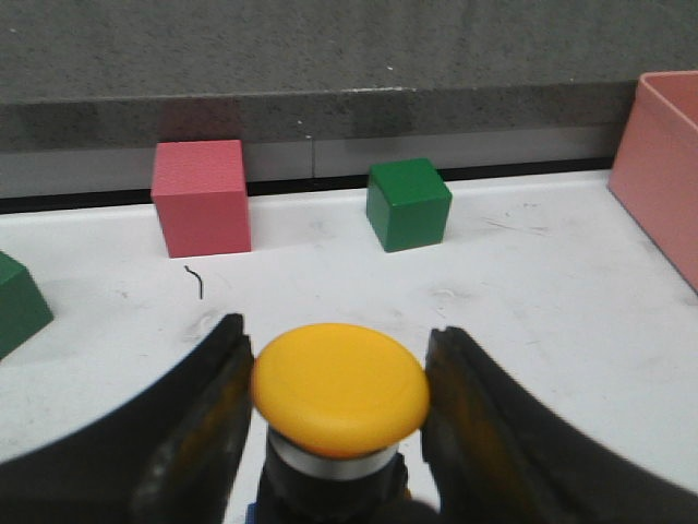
[request] Depth to pixel (538, 305), please. Report lengths in metres. Return JSON.
[reply] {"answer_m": 0.382}
[request] How far away does pixel (158, 78) sit from the point where this was shot? Report lengths in metres. Return JSON.
[reply] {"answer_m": 0.393}
[request] I need to know which is nearer the camera, pixel (682, 451) or pixel (299, 245). Return JSON.
[reply] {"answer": "pixel (682, 451)"}
[request] What's the range from the camera to pixel (335, 91)? Report lengths in metres. Return JSON.
[reply] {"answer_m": 0.396}
[request] How far does the camera sit from pixel (298, 382)? Report lengths in metres. Return JSON.
[reply] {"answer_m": 0.103}
[request] What's the depth to pixel (522, 230)? Report lengths in metres. Return JSON.
[reply] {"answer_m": 0.437}
